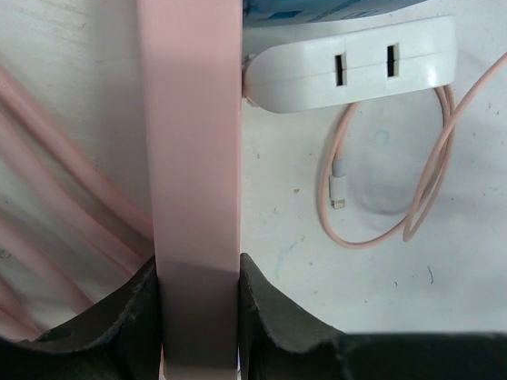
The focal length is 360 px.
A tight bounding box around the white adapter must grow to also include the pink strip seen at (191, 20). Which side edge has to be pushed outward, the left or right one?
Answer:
left
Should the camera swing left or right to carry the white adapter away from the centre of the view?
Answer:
left
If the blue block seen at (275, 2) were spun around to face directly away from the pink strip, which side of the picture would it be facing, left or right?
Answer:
right
